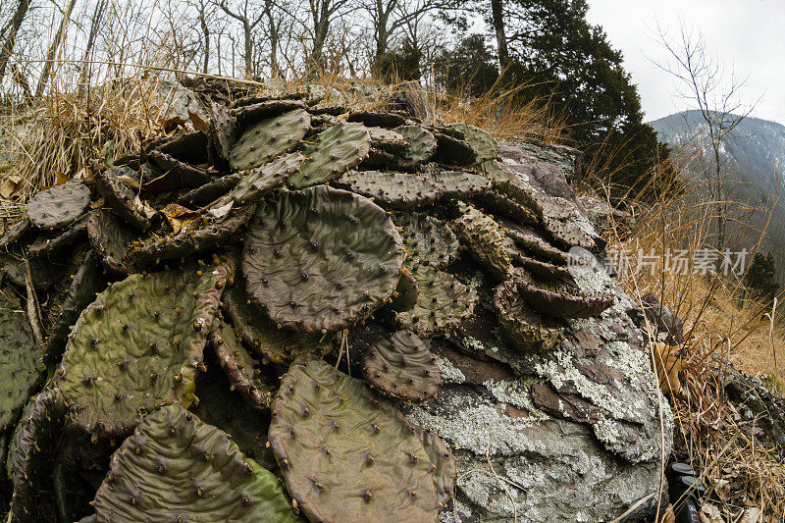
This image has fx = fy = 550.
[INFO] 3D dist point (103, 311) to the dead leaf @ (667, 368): 25.7 inches
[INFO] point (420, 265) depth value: 21.2 inches
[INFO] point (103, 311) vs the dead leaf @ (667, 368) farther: the dead leaf @ (667, 368)
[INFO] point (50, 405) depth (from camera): 14.9 inches
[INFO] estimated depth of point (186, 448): 14.0 inches
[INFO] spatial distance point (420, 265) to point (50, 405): 12.7 inches
